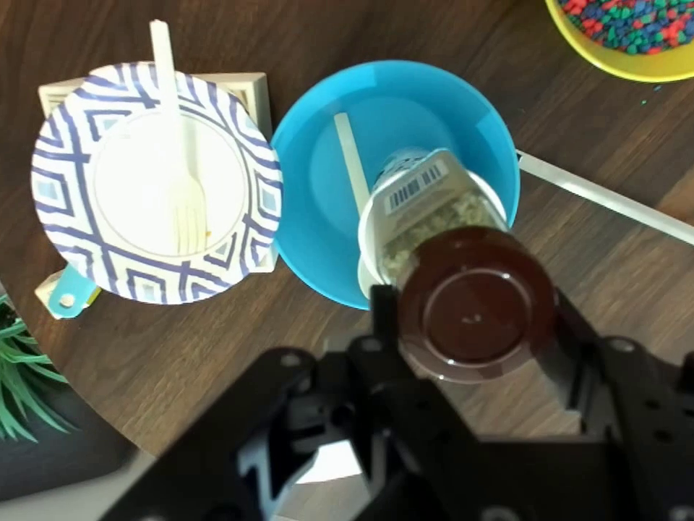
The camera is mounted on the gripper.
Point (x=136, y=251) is 69 millimeters above the table.
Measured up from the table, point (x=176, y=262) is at 67 millimeters.
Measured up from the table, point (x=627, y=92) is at 0 millimeters.
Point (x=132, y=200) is 58 millimeters above the table.
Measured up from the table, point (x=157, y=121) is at 50 millimeters.
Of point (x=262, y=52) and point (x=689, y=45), point (x=262, y=52) is lower.
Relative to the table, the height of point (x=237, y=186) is 50 millimeters.
